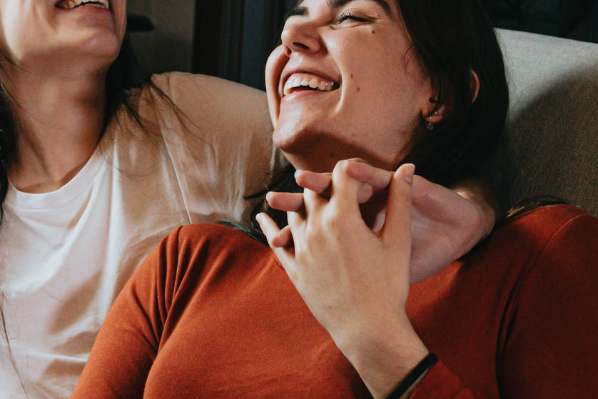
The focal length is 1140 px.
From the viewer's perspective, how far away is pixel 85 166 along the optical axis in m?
1.57

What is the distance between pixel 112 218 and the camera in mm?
1527

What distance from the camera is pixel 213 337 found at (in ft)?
3.94

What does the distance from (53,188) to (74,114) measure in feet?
0.36

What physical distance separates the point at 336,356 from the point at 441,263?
0.45ft

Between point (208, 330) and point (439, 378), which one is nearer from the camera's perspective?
point (439, 378)

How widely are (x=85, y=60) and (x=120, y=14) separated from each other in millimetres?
103

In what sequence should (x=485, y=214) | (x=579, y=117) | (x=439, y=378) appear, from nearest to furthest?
(x=439, y=378)
(x=485, y=214)
(x=579, y=117)

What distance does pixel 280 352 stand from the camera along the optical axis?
1.16 metres

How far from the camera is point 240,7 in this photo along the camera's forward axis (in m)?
2.60

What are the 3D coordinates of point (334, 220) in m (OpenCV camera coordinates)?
(0.03, 0.02, 1.05)

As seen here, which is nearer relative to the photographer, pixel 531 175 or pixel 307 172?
pixel 307 172

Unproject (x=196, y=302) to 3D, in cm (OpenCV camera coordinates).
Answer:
(-11, 11, 125)

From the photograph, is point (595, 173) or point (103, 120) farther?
point (103, 120)

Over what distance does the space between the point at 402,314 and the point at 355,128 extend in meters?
0.28

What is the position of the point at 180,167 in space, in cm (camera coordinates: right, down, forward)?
(-17, -4, 158)

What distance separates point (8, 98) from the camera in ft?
5.23

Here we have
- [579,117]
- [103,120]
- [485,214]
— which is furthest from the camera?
[103,120]

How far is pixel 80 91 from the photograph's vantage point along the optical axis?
5.22 feet

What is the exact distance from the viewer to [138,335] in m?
1.27

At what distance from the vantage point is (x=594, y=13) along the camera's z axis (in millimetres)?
3638

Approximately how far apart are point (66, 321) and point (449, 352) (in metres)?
0.61

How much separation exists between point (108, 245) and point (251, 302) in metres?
0.37
